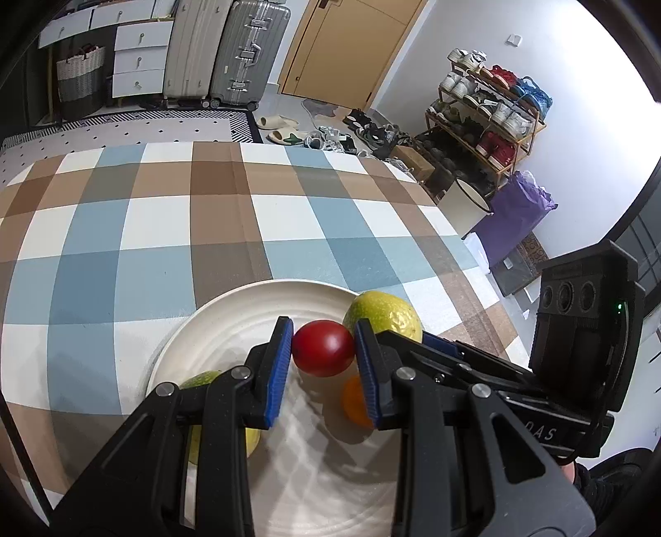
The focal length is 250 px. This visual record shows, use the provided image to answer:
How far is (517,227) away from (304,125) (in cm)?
141.6

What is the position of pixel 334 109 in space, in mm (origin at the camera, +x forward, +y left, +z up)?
(1974, -101, 1315)

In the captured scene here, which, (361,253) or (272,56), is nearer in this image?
(361,253)

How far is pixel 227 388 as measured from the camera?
2.75 inches

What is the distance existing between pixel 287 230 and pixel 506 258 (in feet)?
4.727

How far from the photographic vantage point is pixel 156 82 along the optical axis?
97.7 centimetres

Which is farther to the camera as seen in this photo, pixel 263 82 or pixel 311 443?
pixel 263 82

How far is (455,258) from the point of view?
1.100ft

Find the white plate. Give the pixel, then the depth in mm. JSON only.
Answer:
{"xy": [231, 308], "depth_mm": 152}

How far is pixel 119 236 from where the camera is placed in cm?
16.7

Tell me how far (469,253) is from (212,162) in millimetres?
396

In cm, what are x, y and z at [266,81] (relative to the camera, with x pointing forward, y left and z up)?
(127.2, 35.1, 109.8)

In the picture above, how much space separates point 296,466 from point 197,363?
0.089m

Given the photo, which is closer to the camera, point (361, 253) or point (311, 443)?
point (311, 443)

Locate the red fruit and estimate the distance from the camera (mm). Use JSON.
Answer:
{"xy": [323, 348], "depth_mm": 109}

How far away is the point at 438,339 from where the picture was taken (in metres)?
0.157

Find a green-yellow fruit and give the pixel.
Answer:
(202, 379)

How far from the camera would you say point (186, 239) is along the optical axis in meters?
0.194

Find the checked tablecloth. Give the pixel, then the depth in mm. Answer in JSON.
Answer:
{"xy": [165, 231], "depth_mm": 190}

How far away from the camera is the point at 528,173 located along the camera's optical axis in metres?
0.959

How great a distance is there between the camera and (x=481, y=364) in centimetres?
14.3
